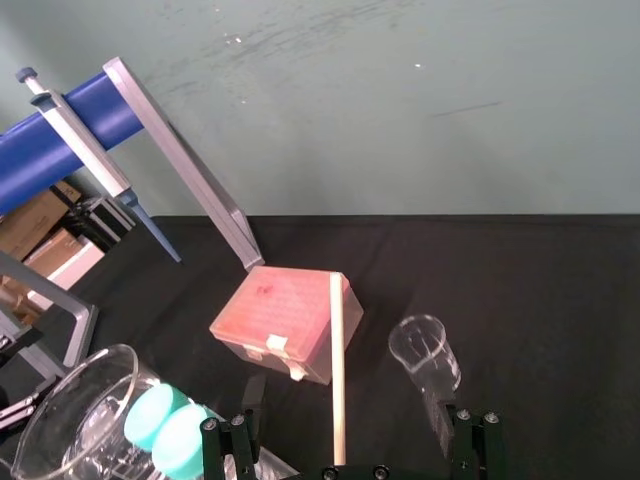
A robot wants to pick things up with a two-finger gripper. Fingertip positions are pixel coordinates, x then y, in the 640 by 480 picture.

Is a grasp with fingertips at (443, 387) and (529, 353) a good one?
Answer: No

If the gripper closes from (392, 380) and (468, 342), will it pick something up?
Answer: Yes

